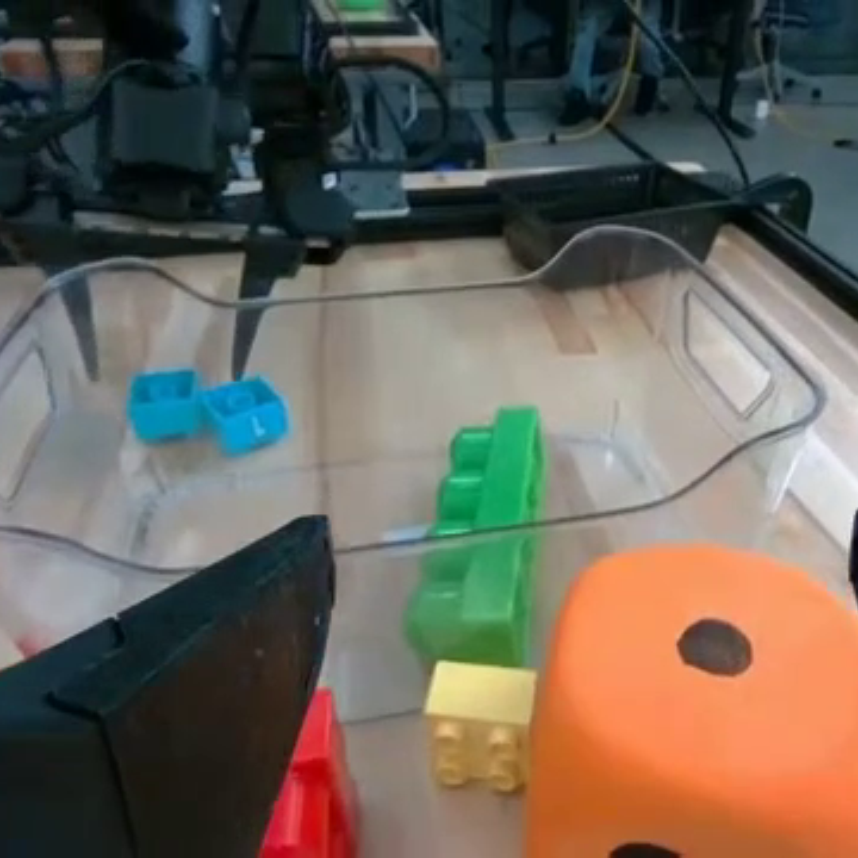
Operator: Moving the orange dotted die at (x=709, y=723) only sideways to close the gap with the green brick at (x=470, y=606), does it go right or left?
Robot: Left
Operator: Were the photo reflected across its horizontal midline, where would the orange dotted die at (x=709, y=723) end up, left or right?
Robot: Right
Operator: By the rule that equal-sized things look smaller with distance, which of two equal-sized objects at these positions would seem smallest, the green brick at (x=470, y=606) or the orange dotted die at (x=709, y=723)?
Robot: The green brick
